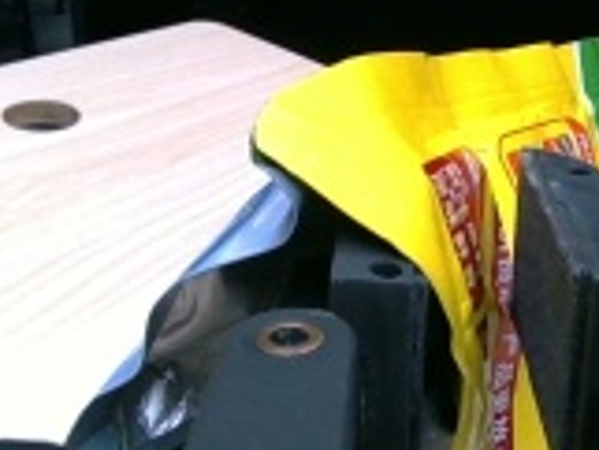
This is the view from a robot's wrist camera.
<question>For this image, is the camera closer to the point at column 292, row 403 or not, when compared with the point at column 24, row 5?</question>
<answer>Yes.</answer>
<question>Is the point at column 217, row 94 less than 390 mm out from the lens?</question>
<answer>No.</answer>
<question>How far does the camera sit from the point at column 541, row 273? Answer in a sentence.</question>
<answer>From where the picture was taken, the point at column 541, row 273 is about 92 mm away.</answer>
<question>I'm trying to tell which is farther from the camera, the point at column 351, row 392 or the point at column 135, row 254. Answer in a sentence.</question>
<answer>Of the point at column 351, row 392 and the point at column 135, row 254, the camera is farther from the point at column 135, row 254.</answer>
